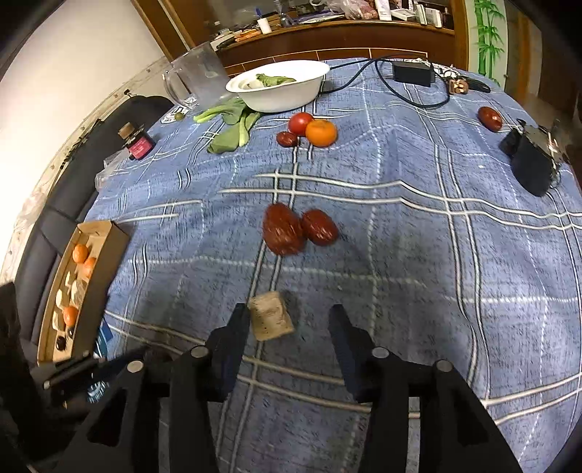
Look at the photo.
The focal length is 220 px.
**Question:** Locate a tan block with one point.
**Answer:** (271, 316)

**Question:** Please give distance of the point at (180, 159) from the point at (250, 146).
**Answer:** 123 mm

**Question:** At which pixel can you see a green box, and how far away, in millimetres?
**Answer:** green box not visible

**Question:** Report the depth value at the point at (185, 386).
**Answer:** 56 mm

